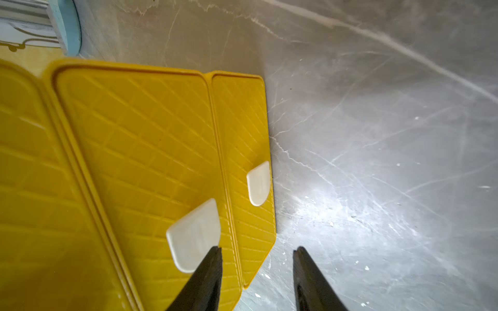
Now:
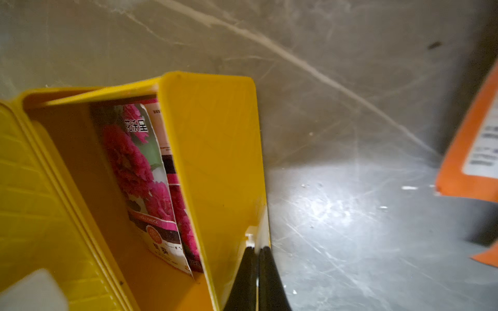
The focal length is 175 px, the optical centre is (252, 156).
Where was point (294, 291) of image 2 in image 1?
[366, 268]
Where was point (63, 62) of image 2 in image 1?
[178, 58]
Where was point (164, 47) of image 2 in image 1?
[280, 44]
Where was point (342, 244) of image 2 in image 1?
[431, 222]
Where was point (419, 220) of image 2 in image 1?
out of view
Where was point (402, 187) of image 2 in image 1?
out of view
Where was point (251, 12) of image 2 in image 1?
[376, 15]
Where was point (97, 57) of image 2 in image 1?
[212, 53]
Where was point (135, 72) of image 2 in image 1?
[245, 64]
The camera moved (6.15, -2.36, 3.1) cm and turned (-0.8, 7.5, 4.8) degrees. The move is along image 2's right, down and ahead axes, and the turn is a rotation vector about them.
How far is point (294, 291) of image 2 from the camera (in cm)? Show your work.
In image 1: (366, 268)
Lens distortion: small, but non-square pixels can throw off triangulation
Estimated depth ≈ 16.3 cm
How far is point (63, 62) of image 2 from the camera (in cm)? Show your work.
In image 1: (178, 58)
Lens distortion: small, but non-square pixels can throw off triangulation
Estimated depth ≈ 18.6 cm
